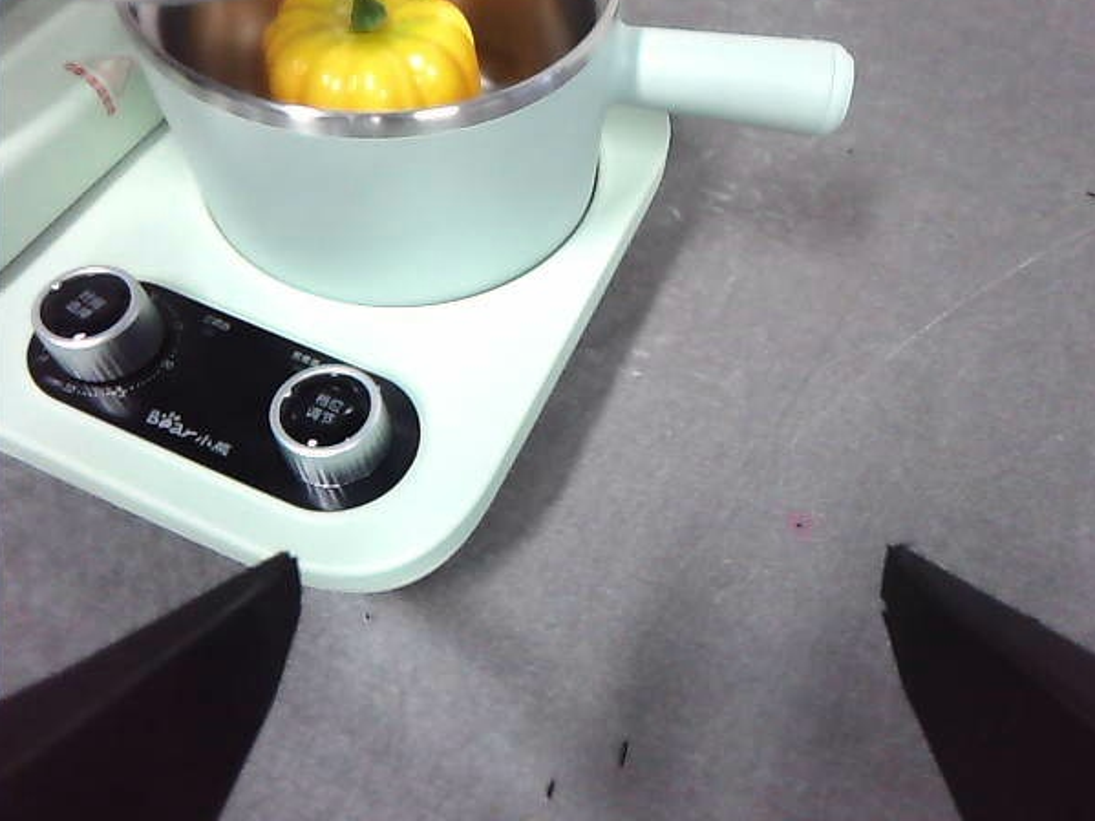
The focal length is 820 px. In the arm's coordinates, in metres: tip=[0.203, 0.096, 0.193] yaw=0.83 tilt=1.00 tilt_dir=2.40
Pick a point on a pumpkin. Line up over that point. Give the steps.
Pumpkin: at (372, 46)
Going straight down, the gripper lands at: (582, 797)
Gap right in the picture: about -0.078 m
Gap up in the picture: about 0.214 m
Picture right, in the arm's axes = (cos(yaw), sin(yaw)) = (cos(0.83), sin(0.83)) = (0.675, 0.738)
Picture up, in the arm's axes = (-sin(yaw), cos(yaw)) = (-0.738, 0.675)
Move = gap right * picture right + gap up * picture up = -0.078 * (0.675, 0.738) + 0.214 * (-0.738, 0.675) = (-0.211, 0.087) m
New position = tip + move = (0.203, 0.096) + (-0.211, 0.087) = (-0.008, 0.183) m
Length of the move = sqrt((-0.211)^2 + 0.087^2) = 0.228 m
Already lined up (within 0.02 m)? 0.228 >= 0.02, so no
